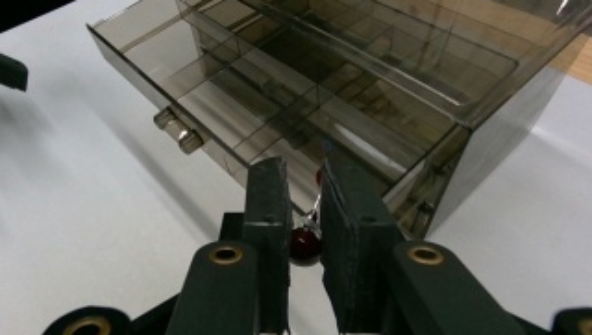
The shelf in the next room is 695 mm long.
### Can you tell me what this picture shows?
A dark robotic gripper is positioned in front of a see-through, smoky plastic box with an open, divided drawer, with a shiny dark red round object between its fingers.

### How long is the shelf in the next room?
695 mm

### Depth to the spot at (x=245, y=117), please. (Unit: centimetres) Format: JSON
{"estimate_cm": 33.6}

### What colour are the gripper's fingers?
Black

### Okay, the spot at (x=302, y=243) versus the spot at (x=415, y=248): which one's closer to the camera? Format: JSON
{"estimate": "spot at (x=415, y=248)"}

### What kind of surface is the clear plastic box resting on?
A plain white surface

